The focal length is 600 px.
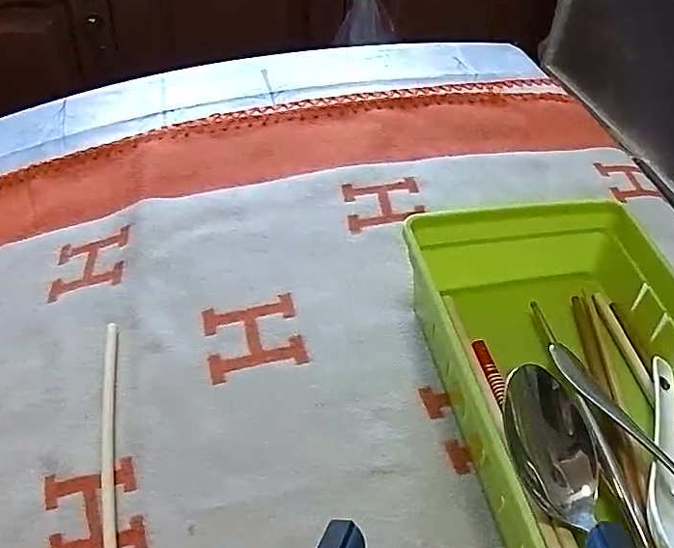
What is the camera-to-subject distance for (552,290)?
11.56 inches

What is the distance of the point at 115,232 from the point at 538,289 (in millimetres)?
243

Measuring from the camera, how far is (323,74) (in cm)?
48.0

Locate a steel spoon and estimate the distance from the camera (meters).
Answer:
(547, 430), 0.207 meters

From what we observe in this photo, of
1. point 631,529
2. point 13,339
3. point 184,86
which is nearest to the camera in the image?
point 631,529

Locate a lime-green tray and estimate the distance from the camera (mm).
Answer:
(519,237), 283 mm

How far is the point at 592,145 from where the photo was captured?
403mm

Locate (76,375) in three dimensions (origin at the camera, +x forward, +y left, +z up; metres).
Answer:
(0.268, 0.129, -0.043)

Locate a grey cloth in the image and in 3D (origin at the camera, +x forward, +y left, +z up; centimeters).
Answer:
(275, 237), at (32.9, 3.4, 2.1)

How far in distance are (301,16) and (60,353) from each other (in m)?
0.764

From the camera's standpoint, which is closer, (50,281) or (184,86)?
(50,281)

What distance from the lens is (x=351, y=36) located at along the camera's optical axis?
3.009ft

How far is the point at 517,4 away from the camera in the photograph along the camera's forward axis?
954 mm

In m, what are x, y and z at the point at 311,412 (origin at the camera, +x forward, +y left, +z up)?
(0.249, 0.012, -0.058)

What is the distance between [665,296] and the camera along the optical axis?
0.810ft

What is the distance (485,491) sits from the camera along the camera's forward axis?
216 mm

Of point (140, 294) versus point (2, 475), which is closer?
point (2, 475)

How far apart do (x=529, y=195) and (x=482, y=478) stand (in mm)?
200

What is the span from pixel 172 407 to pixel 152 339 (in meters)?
0.042

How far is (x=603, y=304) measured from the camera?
0.913 ft
